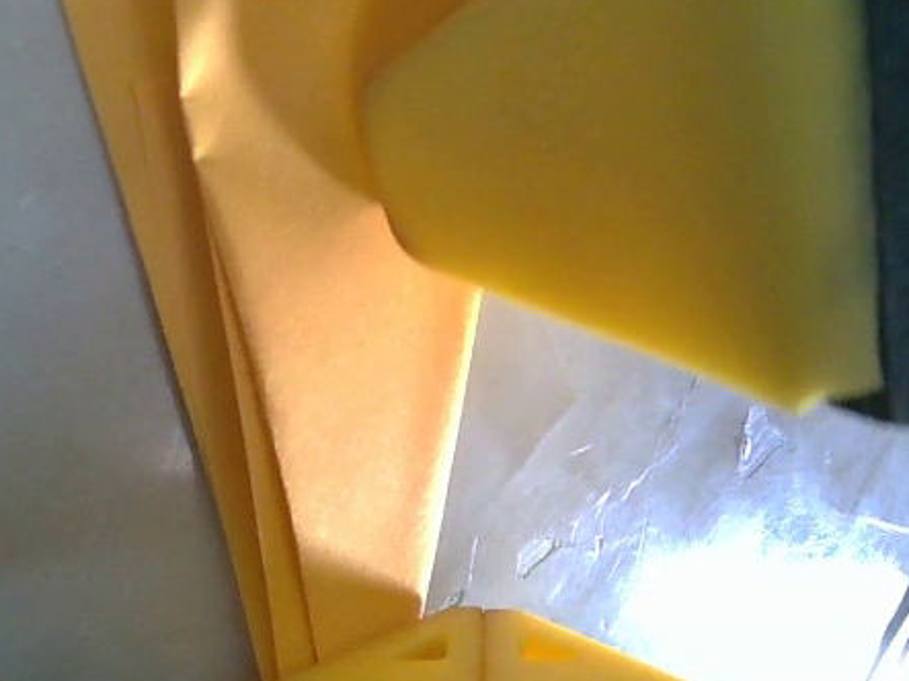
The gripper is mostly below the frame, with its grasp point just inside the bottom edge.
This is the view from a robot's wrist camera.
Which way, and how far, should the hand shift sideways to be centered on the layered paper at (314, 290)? Left by 15 millimeters
